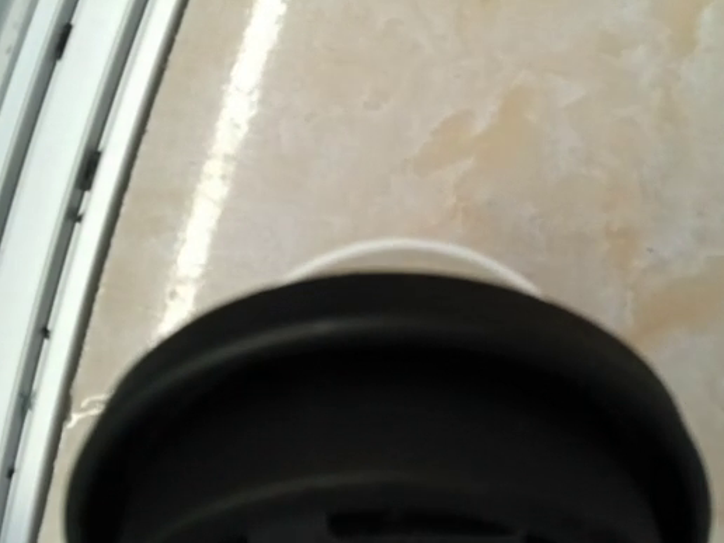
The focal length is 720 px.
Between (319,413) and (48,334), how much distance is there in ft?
0.770

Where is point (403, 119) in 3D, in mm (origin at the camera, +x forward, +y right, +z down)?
(255, 15, -55)

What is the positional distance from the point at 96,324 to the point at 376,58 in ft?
0.474

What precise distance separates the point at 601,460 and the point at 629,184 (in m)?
0.198

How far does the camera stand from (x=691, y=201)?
24.8cm

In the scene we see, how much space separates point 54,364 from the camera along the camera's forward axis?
0.861ft

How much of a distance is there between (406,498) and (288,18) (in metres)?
0.231

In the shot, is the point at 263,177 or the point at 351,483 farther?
the point at 263,177

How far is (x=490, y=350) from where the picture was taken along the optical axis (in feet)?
0.219

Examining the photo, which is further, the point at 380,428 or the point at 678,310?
the point at 678,310

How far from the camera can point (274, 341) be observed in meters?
0.065

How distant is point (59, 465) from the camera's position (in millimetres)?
261

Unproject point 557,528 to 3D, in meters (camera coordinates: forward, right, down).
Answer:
(0.066, 0.019, 0.025)

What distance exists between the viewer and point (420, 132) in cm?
25.5

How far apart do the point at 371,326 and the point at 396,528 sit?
0.025 metres

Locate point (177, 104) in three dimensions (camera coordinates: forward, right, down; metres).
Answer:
(0.261, -0.069, -0.063)

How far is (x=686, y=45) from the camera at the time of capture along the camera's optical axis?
0.818 ft

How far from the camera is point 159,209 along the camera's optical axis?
0.261 meters

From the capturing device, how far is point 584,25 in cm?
25.2

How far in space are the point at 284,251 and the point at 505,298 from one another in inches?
7.54
